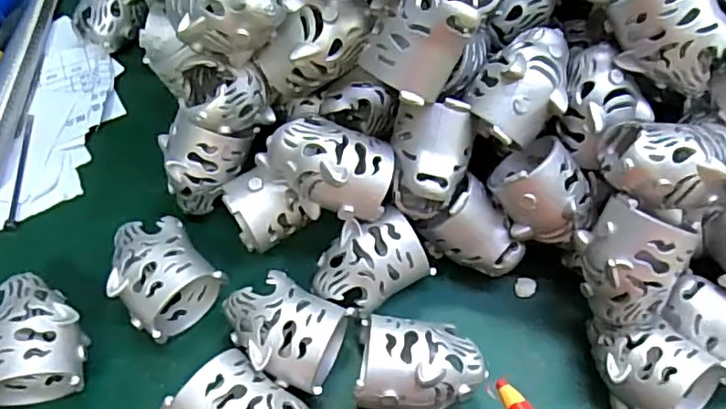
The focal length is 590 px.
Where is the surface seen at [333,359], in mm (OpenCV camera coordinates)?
(-14, 72, 273)

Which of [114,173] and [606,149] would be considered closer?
[606,149]

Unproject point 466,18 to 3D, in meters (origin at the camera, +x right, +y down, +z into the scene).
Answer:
(0.041, -0.073, 0.231)

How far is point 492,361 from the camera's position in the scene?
0.28 meters

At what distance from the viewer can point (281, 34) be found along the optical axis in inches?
10.46

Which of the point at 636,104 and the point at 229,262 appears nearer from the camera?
the point at 636,104

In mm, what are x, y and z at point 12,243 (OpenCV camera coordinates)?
(-179, 20, 301)

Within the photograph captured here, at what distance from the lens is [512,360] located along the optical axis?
0.28 meters

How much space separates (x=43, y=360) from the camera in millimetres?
239

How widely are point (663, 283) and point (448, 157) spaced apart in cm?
10.3

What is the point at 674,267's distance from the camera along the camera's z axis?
24.0 cm

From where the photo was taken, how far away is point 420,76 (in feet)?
0.80

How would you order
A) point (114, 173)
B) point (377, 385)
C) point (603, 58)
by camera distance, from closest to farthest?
point (377, 385)
point (603, 58)
point (114, 173)

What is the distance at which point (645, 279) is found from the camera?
0.792ft

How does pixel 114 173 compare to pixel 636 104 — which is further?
pixel 114 173

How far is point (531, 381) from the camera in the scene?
0.903 feet

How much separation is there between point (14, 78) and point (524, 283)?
0.30m

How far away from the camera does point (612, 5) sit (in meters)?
0.25

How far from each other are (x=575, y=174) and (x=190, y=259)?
0.18 m

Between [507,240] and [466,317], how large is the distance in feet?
0.15

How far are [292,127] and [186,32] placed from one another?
0.06 m

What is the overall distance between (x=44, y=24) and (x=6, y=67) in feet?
0.14

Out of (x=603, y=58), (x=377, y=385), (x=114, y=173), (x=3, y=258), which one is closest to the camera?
(x=377, y=385)
